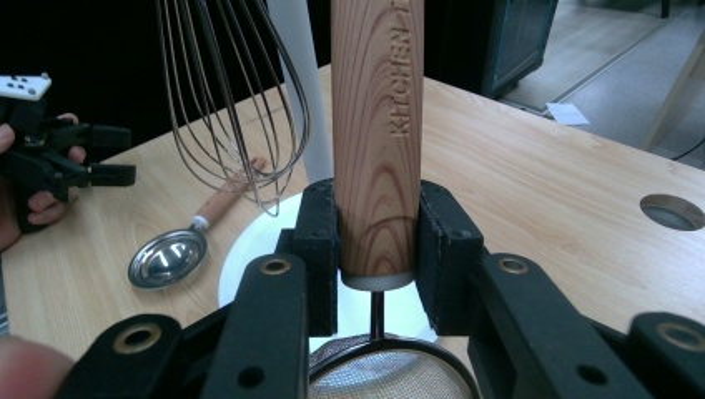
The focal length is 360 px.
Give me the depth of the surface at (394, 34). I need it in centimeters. I'd say 8.2 centimeters.
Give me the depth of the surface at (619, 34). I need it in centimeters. I'd say 227.0 centimeters.
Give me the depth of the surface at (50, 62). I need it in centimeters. I'd say 94.1 centimeters.
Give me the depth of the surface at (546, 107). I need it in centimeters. I'd say 173.5 centimeters.
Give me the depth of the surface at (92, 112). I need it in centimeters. I'd say 105.5 centimeters.
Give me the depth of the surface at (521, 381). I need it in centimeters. I'd say 5.5 centimeters.
